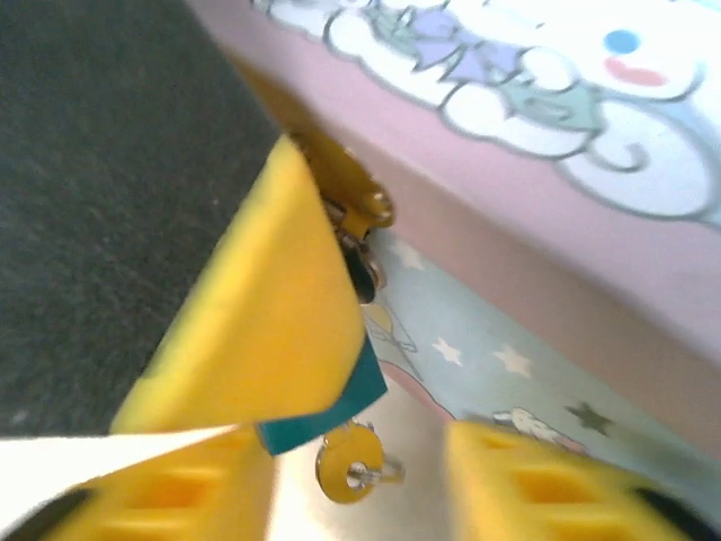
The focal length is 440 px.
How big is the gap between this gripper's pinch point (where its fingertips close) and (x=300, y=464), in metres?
0.066

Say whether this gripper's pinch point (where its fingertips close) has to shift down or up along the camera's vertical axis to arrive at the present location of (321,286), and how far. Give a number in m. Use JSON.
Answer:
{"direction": "up", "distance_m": 0.034}

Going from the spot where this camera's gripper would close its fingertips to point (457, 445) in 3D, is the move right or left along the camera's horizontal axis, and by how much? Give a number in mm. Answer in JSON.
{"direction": "right", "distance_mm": 18}

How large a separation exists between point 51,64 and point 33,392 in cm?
3.0

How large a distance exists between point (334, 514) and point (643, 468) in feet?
0.347

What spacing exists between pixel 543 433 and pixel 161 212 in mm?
74

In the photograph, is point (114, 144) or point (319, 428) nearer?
point (114, 144)

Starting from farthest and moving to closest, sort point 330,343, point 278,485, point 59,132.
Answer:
point 278,485, point 330,343, point 59,132

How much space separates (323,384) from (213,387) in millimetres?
23

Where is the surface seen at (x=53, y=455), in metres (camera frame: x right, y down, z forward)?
(-0.106, 0.062, 0.151)

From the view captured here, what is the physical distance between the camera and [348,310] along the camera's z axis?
0.220ft

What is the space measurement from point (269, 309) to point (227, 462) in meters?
0.036

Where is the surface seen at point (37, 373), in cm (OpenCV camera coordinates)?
(-2.9, 0.9, 3.9)

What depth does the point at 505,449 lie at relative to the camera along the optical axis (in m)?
0.077

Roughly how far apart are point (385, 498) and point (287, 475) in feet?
0.110

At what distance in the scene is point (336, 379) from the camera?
7.2 centimetres

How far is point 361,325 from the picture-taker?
0.072 metres

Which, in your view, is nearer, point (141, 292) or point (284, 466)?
point (141, 292)

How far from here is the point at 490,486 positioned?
0.065 m

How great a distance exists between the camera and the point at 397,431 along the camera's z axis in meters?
0.152

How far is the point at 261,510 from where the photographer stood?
0.082 metres

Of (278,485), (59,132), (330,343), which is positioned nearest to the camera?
(59,132)

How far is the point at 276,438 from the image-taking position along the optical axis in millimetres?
74

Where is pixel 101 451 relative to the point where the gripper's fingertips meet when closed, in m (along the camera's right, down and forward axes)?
(-0.090, 0.025, 0.058)

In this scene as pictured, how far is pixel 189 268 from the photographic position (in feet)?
0.152

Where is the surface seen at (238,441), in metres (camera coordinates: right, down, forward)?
(-0.022, 0.030, 0.081)
